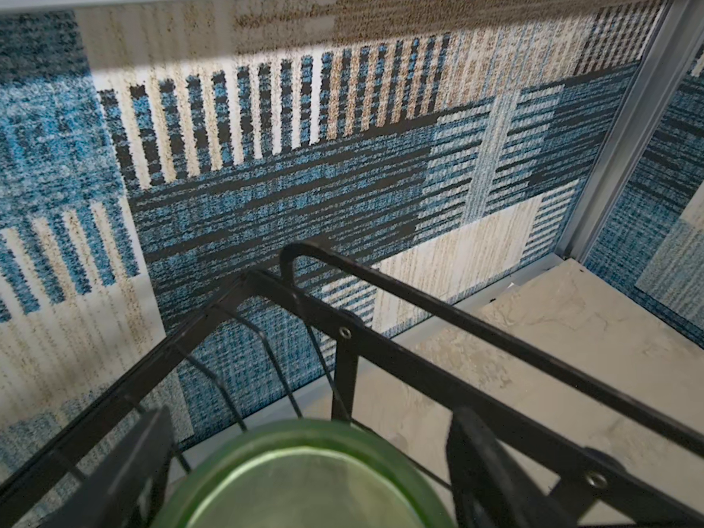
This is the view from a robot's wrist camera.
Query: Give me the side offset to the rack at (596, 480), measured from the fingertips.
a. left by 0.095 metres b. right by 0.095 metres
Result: b
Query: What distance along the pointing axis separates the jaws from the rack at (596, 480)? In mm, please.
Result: 17 millimetres
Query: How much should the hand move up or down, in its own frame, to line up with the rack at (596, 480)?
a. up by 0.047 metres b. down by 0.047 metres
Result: b
